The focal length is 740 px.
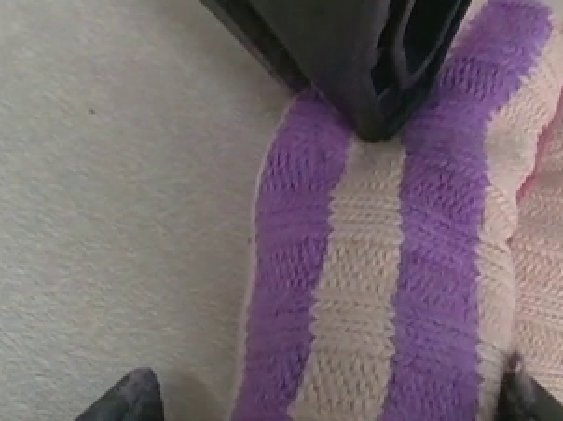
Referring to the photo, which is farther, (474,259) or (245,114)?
(245,114)

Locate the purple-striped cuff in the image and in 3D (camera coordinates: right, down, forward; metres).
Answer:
(384, 373), at (0.012, 0.019, 0.087)

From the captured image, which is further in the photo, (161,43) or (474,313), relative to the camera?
(161,43)

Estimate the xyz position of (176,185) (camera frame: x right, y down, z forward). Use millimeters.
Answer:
(-16, -4, 117)

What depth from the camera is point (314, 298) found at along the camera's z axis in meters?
0.092

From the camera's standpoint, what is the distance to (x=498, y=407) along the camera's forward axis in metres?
0.090

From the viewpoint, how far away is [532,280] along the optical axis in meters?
0.114

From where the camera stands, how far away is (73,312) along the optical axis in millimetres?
106

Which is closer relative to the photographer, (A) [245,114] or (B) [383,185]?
(B) [383,185]

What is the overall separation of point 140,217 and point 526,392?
61mm

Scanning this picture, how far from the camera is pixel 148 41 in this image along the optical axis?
12.3 centimetres

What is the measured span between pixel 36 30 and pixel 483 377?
84 mm

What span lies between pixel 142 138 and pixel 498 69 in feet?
0.185

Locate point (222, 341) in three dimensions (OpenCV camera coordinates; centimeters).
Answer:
(-0.9, 2.0, 11.2)

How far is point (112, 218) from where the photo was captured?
11.2 centimetres

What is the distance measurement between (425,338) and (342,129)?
3.2cm

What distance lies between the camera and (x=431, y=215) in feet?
0.313

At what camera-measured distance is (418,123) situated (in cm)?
10.5
